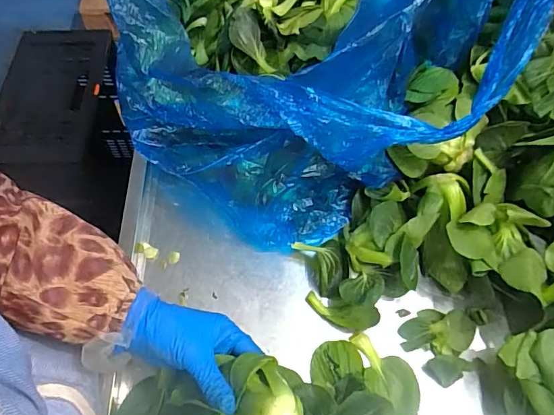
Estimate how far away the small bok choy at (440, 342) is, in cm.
43.9
